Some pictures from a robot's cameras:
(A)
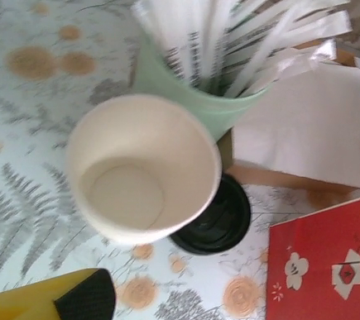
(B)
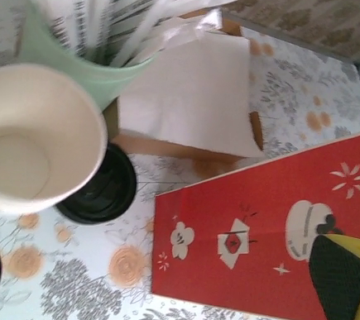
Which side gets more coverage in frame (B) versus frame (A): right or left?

Right

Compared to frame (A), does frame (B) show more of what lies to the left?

No

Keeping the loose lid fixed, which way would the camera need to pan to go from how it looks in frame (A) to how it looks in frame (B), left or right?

Right

